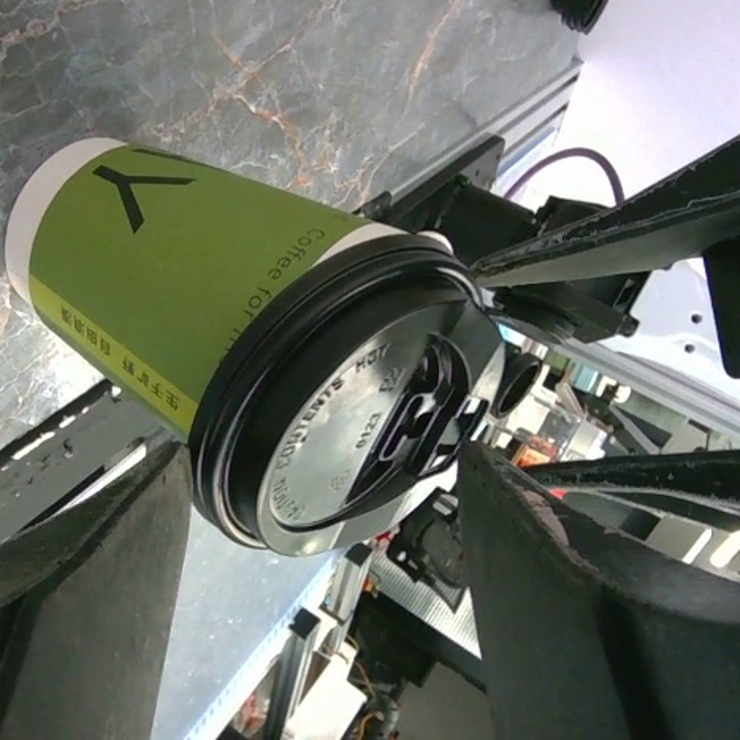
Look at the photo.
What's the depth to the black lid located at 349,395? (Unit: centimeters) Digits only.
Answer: 15.2
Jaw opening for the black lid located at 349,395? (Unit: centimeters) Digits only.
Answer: 8.2
